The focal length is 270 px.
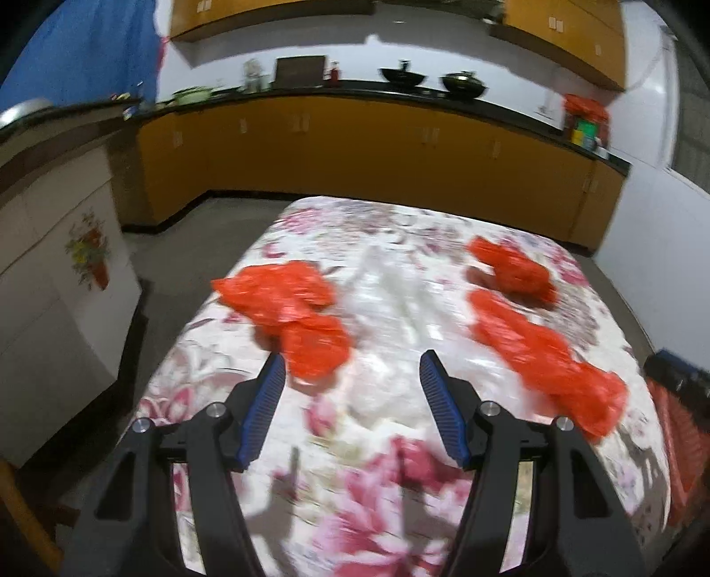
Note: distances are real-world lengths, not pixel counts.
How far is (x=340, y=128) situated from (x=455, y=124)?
668 mm

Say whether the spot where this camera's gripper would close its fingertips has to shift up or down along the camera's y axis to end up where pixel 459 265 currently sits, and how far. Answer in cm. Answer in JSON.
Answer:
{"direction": "up", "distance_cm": 6.8}

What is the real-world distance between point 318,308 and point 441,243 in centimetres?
22.9

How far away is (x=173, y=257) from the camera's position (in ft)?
3.930

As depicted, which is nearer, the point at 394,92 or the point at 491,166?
the point at 394,92

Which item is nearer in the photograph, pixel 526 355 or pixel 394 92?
pixel 526 355

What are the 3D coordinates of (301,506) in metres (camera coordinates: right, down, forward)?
(-0.032, 0.132, 0.126)

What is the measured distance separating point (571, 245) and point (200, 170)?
9.216ft

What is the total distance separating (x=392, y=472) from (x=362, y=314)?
0.139 metres

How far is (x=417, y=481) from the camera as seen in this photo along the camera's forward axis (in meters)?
0.142

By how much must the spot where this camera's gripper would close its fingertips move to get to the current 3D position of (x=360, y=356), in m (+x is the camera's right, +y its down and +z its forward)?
(0.007, 0.021, 0.093)

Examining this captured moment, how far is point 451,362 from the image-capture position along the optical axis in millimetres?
178

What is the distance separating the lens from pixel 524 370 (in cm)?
17.7

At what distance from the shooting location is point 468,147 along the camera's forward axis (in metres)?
1.332

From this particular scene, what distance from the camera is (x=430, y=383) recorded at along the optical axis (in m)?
0.102

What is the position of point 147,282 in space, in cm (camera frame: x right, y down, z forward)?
(-99.1, -3.8, 103.8)

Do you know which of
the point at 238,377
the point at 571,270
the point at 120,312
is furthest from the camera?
the point at 120,312

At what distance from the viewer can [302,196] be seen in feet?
5.619

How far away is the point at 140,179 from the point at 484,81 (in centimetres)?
241.8

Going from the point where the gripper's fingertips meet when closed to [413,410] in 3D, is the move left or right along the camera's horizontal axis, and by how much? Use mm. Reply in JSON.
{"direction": "right", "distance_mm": 45}

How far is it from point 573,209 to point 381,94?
1.479 meters

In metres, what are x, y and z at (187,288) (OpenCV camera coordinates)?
(-0.725, -0.008, 1.031)

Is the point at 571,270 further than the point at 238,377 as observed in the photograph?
Yes

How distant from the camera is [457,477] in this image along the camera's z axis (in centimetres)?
14.3

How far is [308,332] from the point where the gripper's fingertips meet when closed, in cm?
8.6

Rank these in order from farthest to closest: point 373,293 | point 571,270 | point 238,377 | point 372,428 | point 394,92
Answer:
1. point 394,92
2. point 571,270
3. point 373,293
4. point 238,377
5. point 372,428

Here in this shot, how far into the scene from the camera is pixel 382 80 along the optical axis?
5.146 feet
